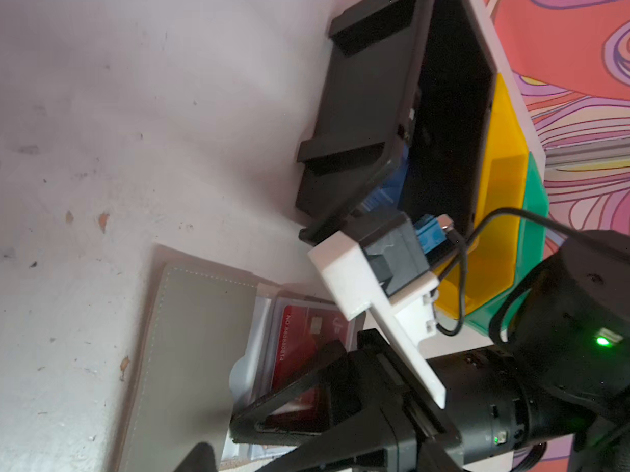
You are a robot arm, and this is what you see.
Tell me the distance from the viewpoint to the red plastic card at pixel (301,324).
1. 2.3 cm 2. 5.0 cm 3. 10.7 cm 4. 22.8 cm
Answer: 4. 22.8 cm
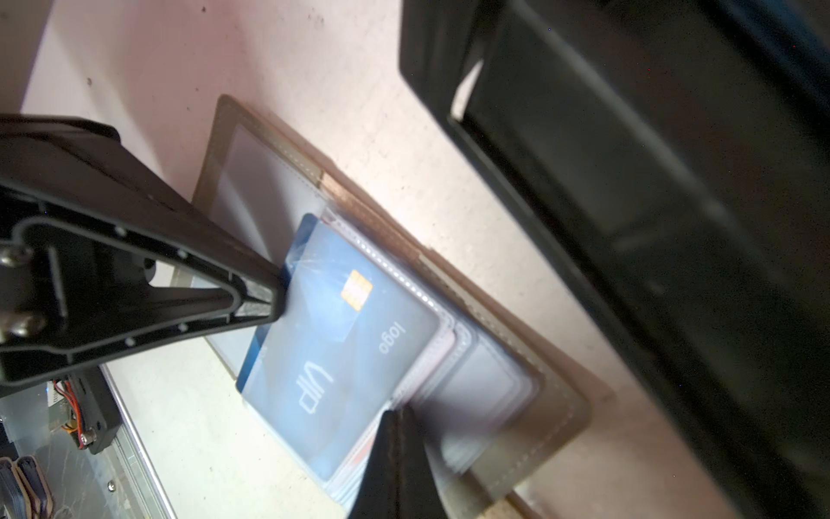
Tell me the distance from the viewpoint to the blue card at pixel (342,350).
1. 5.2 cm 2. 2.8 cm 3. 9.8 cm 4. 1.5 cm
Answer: 3. 9.8 cm
